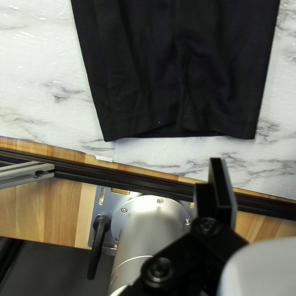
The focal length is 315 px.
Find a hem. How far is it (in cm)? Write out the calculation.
Location: (176, 129)
Edge pixels: (104, 126), (256, 124)
Size in pixels = √((256 - 104)² + (126 - 124)²) = 152 px
Real size ≈ 19.4 cm
Depth = focal length × real size / size in pixels = 315 × 19.4 / 152 = 40.2 cm
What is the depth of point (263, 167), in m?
0.448
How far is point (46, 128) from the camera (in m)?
0.409
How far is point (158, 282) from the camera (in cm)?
9.2
